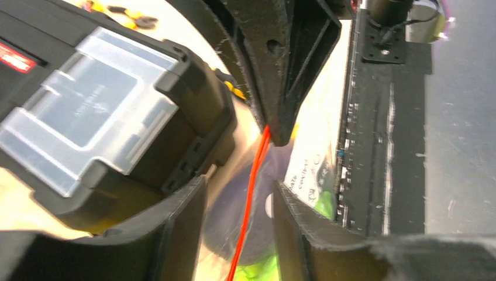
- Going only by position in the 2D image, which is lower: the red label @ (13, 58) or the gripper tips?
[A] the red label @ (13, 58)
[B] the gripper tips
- [B]
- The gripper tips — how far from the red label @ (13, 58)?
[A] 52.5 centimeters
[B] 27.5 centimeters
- [B]
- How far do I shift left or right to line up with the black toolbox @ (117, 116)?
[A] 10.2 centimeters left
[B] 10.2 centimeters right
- [A]
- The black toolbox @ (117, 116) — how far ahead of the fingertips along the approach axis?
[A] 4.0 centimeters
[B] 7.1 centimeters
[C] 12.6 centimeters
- [B]
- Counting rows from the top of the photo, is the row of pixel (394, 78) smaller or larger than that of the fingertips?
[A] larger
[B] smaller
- [B]
